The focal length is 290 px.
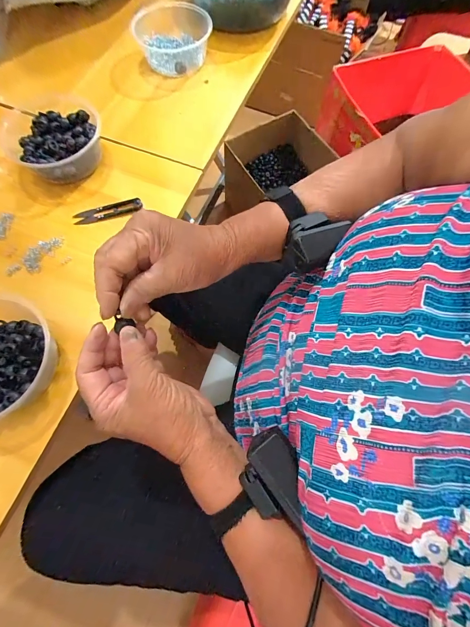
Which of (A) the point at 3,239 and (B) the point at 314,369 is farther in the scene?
(A) the point at 3,239

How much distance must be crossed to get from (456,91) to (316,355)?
1179mm

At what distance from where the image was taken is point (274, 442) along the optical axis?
219 mm

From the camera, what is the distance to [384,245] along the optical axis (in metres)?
0.194

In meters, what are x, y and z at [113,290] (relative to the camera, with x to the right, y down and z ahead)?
(-0.097, -0.019, 0.234)

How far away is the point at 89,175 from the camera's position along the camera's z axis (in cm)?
46.1

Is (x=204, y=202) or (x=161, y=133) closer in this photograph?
(x=161, y=133)

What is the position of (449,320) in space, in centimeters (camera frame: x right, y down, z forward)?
(11.2, 0.3, 15.3)

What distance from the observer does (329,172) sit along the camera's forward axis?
0.280 metres

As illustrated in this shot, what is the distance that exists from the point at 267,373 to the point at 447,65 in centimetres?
113.8

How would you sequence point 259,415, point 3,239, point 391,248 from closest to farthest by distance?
1. point 391,248
2. point 259,415
3. point 3,239

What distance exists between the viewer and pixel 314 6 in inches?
37.45

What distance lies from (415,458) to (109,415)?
21.0 cm

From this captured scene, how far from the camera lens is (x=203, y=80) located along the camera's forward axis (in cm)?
54.7

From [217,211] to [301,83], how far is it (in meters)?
0.569

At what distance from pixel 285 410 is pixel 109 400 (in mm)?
148

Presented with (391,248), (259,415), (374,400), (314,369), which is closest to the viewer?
(374,400)

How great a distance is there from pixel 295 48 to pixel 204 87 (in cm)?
62.9

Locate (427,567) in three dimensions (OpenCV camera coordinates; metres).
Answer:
(0.086, 0.113, 0.130)

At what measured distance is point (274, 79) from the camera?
3.479 feet

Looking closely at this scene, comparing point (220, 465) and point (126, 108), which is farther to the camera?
point (126, 108)

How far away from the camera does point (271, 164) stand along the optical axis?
952 millimetres

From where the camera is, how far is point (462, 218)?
165 millimetres
